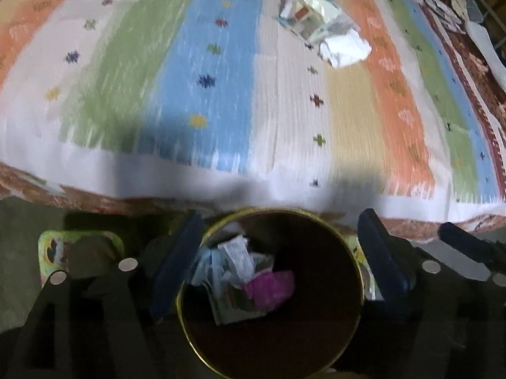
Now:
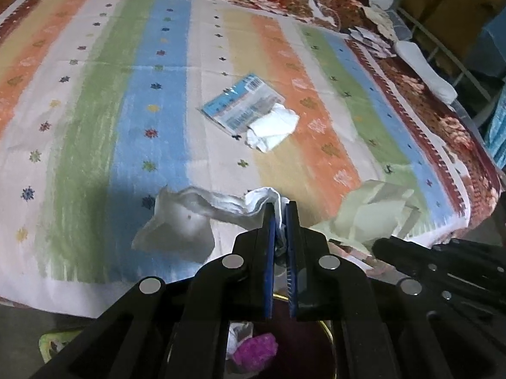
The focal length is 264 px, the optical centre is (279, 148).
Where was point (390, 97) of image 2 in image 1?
[456, 67]
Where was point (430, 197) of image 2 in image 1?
[481, 169]
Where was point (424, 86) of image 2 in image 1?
[488, 69]
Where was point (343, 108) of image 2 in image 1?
[412, 57]
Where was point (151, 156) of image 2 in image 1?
[217, 41]
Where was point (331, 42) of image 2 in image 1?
[406, 1]
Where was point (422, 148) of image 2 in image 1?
[480, 122]
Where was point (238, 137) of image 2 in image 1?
[310, 47]
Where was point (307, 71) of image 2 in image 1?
[381, 15]
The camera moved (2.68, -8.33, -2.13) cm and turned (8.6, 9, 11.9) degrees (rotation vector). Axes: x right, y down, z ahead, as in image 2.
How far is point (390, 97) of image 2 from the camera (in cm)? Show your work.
In image 1: (456, 67)
Lens distortion: too large to triangulate
Depth ~ 82.2 cm
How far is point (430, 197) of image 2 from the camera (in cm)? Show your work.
In image 1: (481, 169)
Lens distortion: too large to triangulate
Depth ~ 55.6 cm
